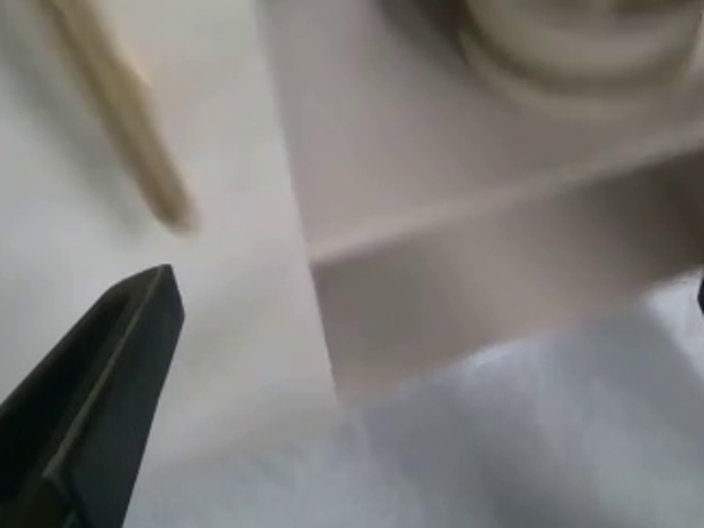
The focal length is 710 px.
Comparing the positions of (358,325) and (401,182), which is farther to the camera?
(358,325)

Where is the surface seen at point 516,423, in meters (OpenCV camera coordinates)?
(0.162, 0.157, 0.680)

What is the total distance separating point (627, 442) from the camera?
26.47 inches

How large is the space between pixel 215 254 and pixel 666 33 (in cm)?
24.6

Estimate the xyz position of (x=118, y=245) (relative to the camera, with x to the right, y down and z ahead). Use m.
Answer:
(-0.078, -0.006, 0.243)

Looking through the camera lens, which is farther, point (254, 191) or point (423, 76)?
point (423, 76)

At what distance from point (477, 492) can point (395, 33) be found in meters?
0.445

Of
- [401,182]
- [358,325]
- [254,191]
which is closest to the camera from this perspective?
[254,191]

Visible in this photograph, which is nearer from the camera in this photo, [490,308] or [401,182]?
[401,182]

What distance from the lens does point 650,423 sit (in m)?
0.680

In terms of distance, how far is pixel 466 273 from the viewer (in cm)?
61.5

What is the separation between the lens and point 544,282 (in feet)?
2.014

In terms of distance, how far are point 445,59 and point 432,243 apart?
0.267m

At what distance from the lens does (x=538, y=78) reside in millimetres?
361

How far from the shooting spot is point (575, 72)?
0.350 metres

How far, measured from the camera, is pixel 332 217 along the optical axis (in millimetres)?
339

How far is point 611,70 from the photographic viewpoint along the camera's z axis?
0.349 meters

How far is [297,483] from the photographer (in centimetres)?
65.7

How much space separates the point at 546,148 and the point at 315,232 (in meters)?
0.126

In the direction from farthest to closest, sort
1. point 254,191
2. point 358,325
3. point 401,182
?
1. point 358,325
2. point 401,182
3. point 254,191

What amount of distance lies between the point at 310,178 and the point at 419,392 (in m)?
0.393

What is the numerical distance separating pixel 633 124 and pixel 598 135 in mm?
21

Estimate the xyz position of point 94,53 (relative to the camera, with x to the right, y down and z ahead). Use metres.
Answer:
(-0.053, -0.044, 0.153)
